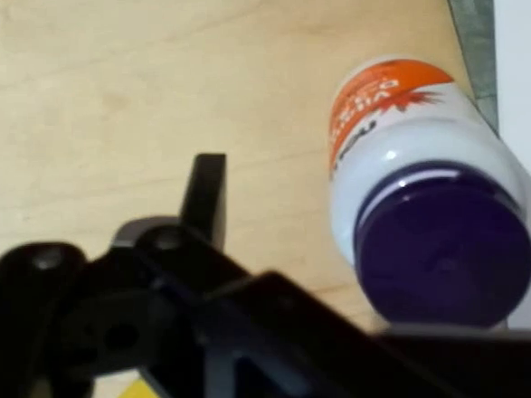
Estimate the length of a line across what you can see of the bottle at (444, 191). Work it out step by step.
Physical size ≈ 5.0 cm
Edge pixels: (330, 193), (523, 190)
Size in pixels = √((523 − 330)² + (193 − 190)²) = 193 px
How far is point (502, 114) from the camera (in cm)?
24.6
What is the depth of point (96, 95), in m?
0.256
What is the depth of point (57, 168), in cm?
26.6
